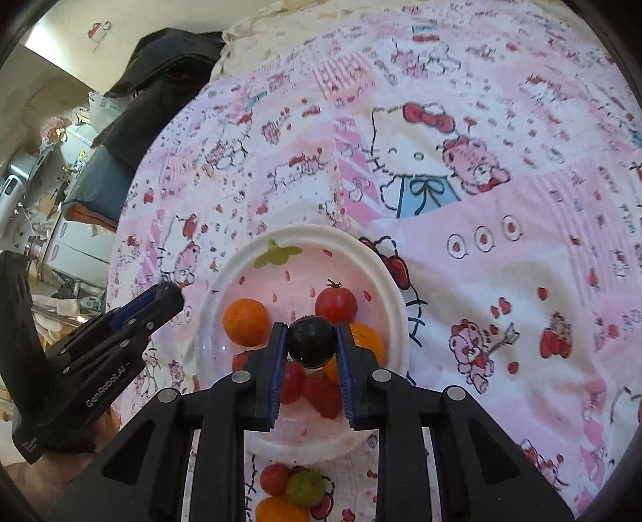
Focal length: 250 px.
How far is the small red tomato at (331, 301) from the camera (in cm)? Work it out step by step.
Actual span ≈ 3.1 cm
Opposite edges: (319, 294), (355, 315)
Apparent span = √((355 - 319)² + (315 - 294)²) = 42 px
Distance = focal length · actual span / apparent span = 250 · 3.1 / 42 = 18.5 cm
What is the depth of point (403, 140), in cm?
19.4
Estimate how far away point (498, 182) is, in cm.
13.7
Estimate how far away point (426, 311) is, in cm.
15.5
